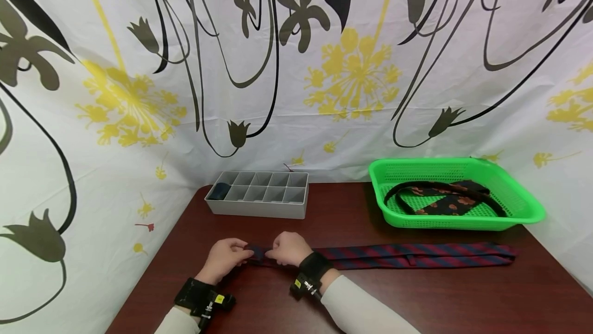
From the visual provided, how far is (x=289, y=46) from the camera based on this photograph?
49.5 cm

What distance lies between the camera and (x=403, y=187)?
2.315 feet

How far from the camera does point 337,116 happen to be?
0.610m

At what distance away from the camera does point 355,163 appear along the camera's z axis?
2.383 ft

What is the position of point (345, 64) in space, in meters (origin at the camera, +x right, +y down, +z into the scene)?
(0.120, -0.267, 0.512)

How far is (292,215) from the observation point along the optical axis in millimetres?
647

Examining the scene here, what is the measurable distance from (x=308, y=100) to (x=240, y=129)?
0.720 feet

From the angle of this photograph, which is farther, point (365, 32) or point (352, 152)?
point (352, 152)

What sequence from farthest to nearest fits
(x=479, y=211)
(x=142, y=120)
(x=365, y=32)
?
(x=479, y=211), (x=142, y=120), (x=365, y=32)

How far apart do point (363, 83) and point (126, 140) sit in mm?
611

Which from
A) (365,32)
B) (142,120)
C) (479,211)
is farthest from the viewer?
(479,211)

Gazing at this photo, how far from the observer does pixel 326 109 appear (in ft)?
1.949

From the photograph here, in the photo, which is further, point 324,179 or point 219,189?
point 324,179

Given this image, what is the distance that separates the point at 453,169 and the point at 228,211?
735 millimetres

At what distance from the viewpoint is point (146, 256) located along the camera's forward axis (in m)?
0.594

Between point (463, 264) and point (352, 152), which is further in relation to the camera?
point (352, 152)

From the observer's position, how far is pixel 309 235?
2.036 ft

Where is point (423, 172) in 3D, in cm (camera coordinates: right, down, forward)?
(43.1, 2.2, 72.8)

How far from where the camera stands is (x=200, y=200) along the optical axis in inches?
30.04

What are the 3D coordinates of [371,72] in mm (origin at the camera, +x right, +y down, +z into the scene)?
(188, -257, 530)

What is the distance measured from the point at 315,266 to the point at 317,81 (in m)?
0.473

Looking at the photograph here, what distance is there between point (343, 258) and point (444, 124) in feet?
1.645

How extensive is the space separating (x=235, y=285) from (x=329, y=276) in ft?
0.753
